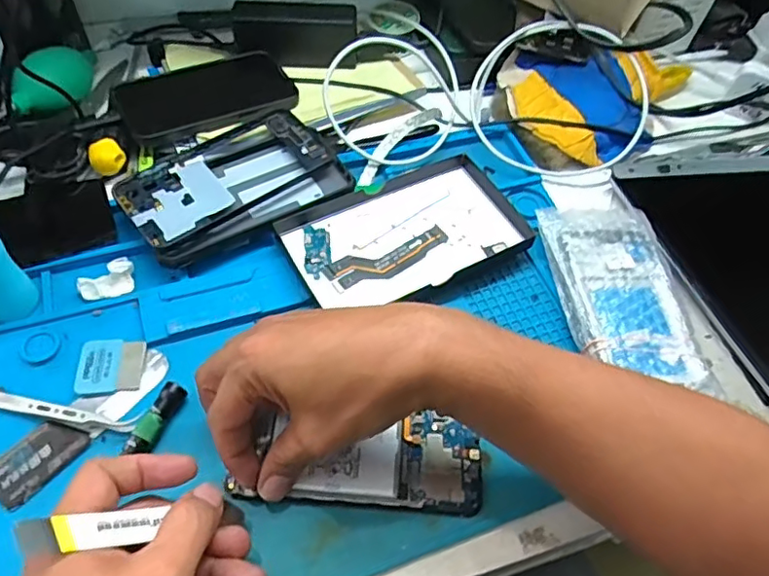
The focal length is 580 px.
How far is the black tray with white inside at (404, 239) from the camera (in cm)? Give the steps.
Endpoints: (299, 273), (507, 199)
True size ≈ 17.2 cm
Size in pixels = sqrt((507 - 299)^2 + (273 - 199)^2) = 221 px
Depth = focal length * true size / size in pixels = 580 * 17.2 / 221 = 45.1 cm
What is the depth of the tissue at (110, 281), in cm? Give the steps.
Endpoints: (76, 288), (134, 270)
True size ≈ 4.3 cm
Size in pixels = sqrt((134 - 76)^2 + (288 - 270)^2) = 61 px
Depth = focal length * true size / size in pixels = 580 * 4.3 / 61 = 40.9 cm
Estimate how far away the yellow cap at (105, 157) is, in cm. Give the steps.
Endpoints: (107, 137), (107, 177)
True size ≈ 3.2 cm
Size in pixels = 177 - 137 = 40 px
Depth = focal length * true size / size in pixels = 580 * 3.2 / 40 = 46.4 cm
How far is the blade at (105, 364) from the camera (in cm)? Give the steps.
Endpoints: (76, 369), (143, 369)
True size ≈ 4.4 cm
Size in pixels = 143 - 76 = 67 px
Depth = focal length * true size / size in pixels = 580 * 4.4 / 67 = 38.1 cm
